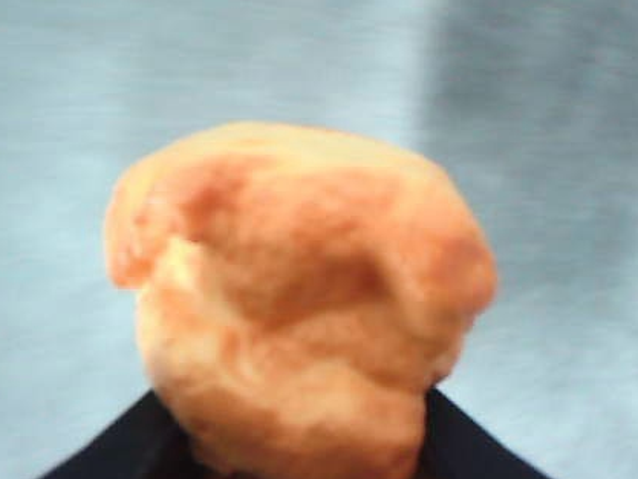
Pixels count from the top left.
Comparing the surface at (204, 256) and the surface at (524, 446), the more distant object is the surface at (524, 446).
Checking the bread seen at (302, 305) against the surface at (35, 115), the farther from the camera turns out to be the surface at (35, 115).
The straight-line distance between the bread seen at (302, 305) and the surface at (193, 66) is 14.9 centimeters.
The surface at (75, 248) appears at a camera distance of 23.6 centimeters.
